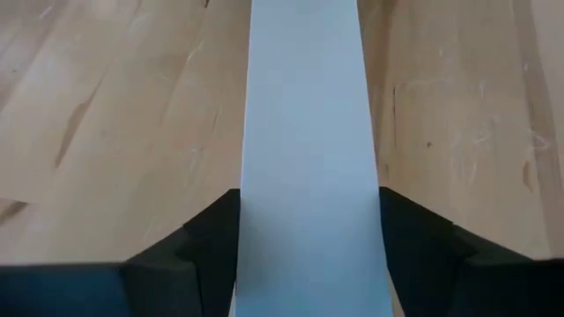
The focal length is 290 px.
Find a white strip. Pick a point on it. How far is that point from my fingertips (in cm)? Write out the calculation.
Where the fingertips would meet: pixel (310, 207), depth ≈ 10.9 cm
White strip: pixel (312, 274), depth ≈ 9.1 cm
Forward = object depth − fingertip depth = 9.1 − 10.9 = -1.8 cm
Right of the fingertips ≈ -0.1 cm
Down from the fingertips ≈ 1.8 cm
Total distance = √(forward² + right² + down²) = √((-1.8)² + (-0.1)² + 1.8²) = 2.5 cm
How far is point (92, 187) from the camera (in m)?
0.147
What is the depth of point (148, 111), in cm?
16.4
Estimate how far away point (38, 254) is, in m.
0.134
